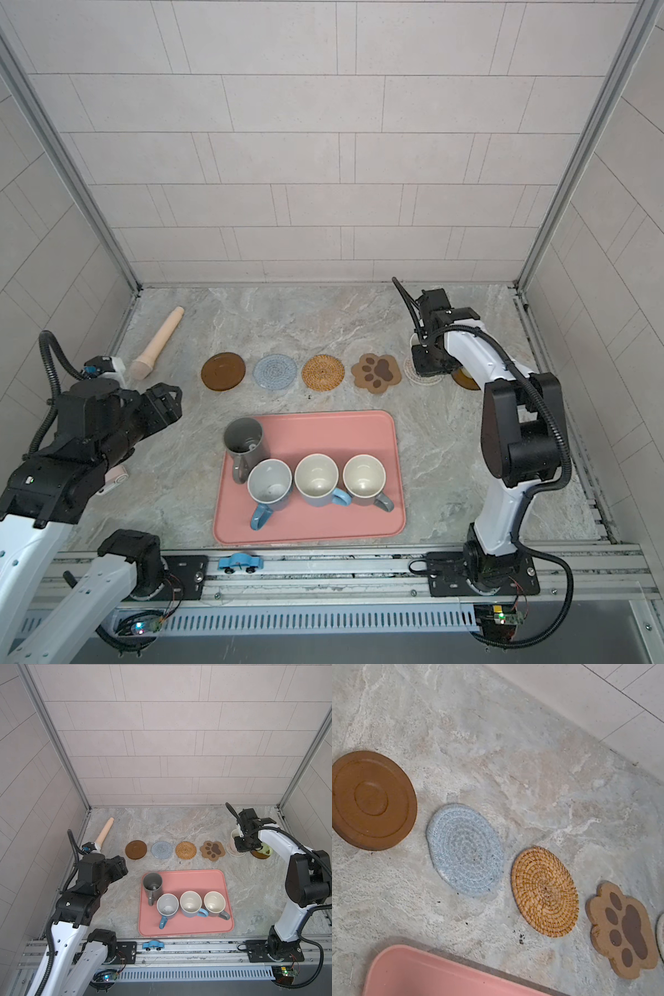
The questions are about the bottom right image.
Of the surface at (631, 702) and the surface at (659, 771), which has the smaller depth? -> the surface at (631, 702)
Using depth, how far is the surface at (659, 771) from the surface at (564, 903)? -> approximately 433 mm
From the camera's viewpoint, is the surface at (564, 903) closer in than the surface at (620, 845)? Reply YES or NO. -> YES
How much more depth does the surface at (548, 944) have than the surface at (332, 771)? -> approximately 125 mm
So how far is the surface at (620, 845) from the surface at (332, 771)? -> approximately 459 mm
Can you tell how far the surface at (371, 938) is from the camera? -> approximately 311 mm
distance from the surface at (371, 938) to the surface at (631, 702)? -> approximately 580 mm
